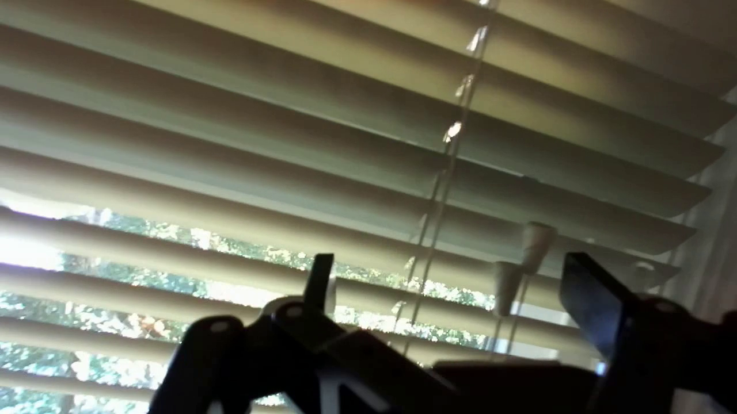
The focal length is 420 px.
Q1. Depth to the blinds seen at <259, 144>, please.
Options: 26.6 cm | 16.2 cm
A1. 16.2 cm

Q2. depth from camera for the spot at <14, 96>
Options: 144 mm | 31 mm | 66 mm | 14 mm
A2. 144 mm

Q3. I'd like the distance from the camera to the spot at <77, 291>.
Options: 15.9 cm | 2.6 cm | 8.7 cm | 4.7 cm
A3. 15.9 cm

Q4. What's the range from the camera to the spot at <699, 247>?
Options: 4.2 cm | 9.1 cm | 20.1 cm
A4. 20.1 cm

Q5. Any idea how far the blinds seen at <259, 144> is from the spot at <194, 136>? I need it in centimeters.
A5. 2.3 cm

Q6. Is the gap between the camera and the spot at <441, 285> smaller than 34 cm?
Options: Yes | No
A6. Yes

